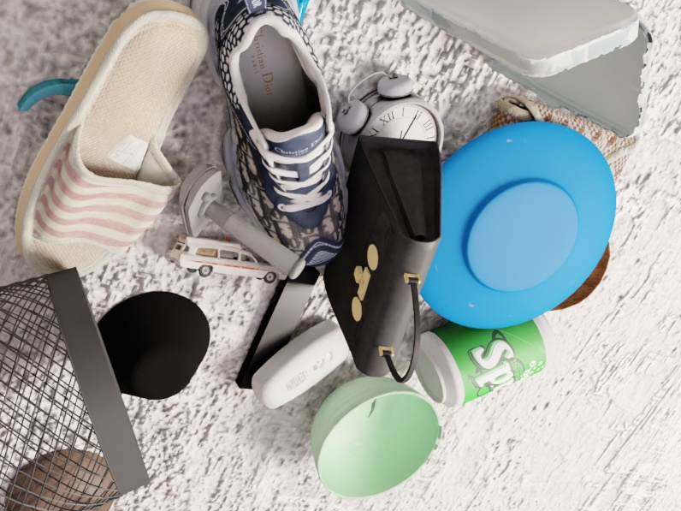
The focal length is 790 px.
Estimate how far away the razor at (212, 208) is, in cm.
67.0
